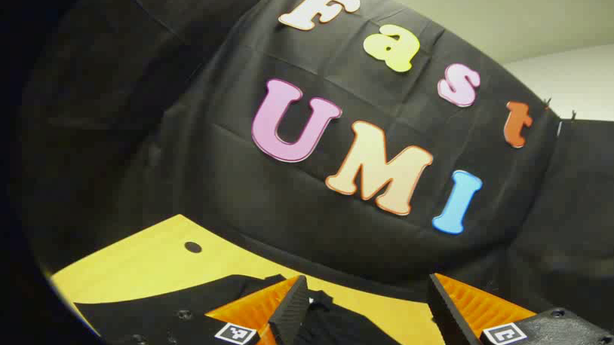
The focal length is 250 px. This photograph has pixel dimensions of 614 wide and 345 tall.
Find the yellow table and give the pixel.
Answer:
(145,265)

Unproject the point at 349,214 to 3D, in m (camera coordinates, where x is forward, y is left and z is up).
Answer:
(0.838, -0.148, -0.172)

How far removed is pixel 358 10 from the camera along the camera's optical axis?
825 millimetres

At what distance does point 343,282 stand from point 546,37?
255.3cm

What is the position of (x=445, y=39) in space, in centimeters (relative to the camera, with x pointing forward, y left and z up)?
(76.4, -56.4, 67.5)

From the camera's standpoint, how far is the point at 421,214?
79.6 cm

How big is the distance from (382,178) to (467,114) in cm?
46.4

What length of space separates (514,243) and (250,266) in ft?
3.271

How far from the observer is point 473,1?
3.341ft

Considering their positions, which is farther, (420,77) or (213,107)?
(213,107)

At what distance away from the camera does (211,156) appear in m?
0.919

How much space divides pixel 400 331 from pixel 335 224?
48.3cm

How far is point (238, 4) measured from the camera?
2.517 feet

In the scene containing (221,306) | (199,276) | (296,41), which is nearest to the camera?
(221,306)

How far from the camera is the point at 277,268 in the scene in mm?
692

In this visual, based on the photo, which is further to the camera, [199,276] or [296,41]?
[296,41]

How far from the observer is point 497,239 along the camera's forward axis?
71.8 cm

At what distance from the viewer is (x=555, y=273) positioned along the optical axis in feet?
1.526
